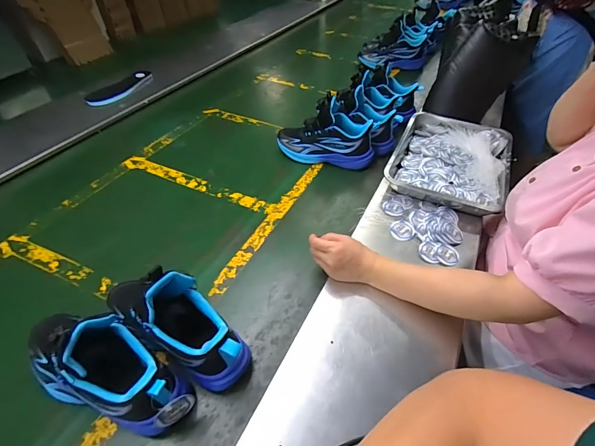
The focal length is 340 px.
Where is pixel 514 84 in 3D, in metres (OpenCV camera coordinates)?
(0.764, -0.489, 1.113)

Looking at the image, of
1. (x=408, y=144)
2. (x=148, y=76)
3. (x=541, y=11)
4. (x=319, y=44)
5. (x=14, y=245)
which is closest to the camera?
(x=14, y=245)

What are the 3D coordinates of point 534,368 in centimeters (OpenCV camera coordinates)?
(40.8, 25.0, 53.9)

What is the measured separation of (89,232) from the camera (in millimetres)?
733

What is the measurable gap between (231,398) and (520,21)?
1318 millimetres

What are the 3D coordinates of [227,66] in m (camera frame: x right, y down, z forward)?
(-0.230, -0.536, 1.197)

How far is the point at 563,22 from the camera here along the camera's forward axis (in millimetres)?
905

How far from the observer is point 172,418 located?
0.448 m

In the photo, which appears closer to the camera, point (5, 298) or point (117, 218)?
point (5, 298)

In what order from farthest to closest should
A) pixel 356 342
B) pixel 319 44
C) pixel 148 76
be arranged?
pixel 319 44 → pixel 148 76 → pixel 356 342

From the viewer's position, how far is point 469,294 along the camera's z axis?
1.510 ft

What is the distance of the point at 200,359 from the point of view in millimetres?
452

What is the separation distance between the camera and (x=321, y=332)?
0.527 m

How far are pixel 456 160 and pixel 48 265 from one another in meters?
0.847

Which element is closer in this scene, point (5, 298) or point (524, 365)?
point (524, 365)

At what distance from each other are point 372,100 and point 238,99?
1.547 ft

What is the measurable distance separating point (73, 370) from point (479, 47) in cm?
96.5

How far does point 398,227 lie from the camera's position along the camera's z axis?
2.168ft

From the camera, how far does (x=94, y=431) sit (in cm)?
47.5

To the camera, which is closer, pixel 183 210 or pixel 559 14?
pixel 183 210

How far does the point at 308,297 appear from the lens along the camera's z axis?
59.0 centimetres

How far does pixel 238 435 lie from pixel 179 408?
83mm

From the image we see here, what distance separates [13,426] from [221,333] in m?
0.307
